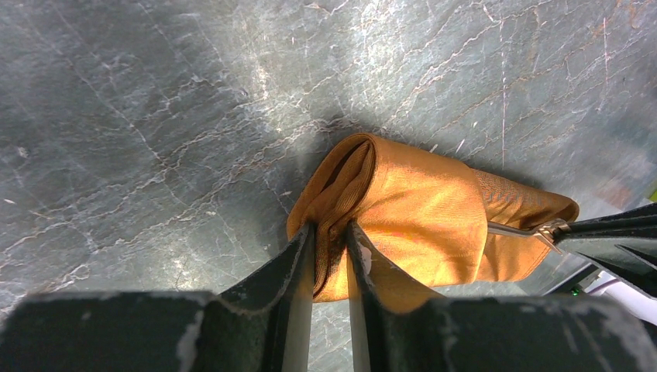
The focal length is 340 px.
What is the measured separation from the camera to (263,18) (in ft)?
0.313

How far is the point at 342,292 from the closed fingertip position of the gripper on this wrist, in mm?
32

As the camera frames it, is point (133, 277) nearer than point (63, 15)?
No

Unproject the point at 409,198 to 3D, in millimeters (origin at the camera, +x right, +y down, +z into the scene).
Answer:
(34, 5, 150)

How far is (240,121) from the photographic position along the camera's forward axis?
0.109 m

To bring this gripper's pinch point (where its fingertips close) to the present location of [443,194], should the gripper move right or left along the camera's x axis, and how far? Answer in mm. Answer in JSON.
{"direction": "right", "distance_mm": 54}

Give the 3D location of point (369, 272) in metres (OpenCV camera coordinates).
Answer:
(0.009, 0.023, 0.090)

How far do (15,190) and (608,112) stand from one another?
1.099 ft

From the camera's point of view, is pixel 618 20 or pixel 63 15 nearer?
pixel 63 15

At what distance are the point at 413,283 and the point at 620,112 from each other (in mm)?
281

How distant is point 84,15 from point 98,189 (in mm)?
48

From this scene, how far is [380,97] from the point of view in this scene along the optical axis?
0.436ft

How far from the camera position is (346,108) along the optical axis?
127 millimetres

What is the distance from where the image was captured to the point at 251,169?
0.400ft

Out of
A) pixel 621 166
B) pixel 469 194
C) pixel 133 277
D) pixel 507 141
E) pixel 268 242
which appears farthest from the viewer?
pixel 621 166

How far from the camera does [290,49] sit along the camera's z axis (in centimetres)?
10.4

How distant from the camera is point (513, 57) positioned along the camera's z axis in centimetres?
15.8

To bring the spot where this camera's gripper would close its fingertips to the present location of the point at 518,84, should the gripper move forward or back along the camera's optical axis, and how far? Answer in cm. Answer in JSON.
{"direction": "forward", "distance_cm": 2.4}

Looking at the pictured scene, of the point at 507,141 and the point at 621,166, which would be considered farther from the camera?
the point at 621,166

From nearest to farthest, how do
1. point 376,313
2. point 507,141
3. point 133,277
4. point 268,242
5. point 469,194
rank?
point 376,313 < point 133,277 < point 268,242 < point 469,194 < point 507,141

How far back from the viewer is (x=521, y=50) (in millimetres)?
158

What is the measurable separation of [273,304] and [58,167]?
0.075 meters

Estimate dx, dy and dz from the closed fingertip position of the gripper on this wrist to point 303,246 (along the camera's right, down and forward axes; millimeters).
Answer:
(-8, 1, -36)

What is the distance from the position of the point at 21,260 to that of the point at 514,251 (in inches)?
11.36

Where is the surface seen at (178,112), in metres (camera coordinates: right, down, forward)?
(-0.046, -0.022, 0.099)

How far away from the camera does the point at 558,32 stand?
0.165 m

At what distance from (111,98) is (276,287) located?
66mm
